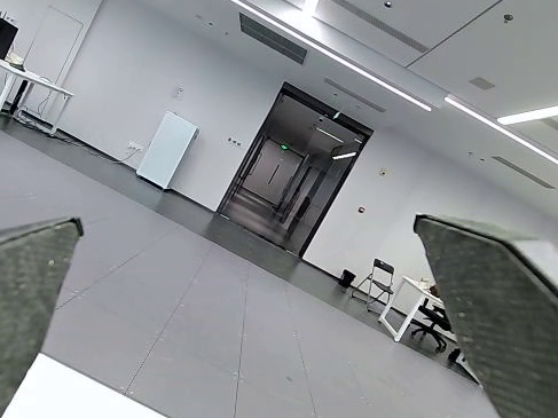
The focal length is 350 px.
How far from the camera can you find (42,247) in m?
0.078

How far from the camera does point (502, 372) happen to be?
0.067 metres

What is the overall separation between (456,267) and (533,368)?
2.3 centimetres

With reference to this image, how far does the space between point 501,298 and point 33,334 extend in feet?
0.321

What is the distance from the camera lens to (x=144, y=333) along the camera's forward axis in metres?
1.594

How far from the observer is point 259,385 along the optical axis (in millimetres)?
1671

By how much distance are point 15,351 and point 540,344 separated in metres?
0.098

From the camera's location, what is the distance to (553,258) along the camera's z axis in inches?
2.51

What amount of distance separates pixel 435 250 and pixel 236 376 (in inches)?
69.57

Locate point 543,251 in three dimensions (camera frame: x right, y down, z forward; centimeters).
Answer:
(4.8, 0.8, 6.5)

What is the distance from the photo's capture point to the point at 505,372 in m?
0.066

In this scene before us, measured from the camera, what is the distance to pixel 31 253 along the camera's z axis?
7.3 centimetres

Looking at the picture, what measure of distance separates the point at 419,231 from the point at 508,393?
0.135ft

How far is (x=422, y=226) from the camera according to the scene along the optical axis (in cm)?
9.3

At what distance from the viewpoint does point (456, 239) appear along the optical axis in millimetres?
78

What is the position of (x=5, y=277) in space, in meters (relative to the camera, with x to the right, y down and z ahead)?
(-0.052, 0.013, 0.065)

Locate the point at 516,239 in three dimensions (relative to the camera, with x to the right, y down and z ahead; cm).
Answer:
(4.5, 0.6, 6.7)
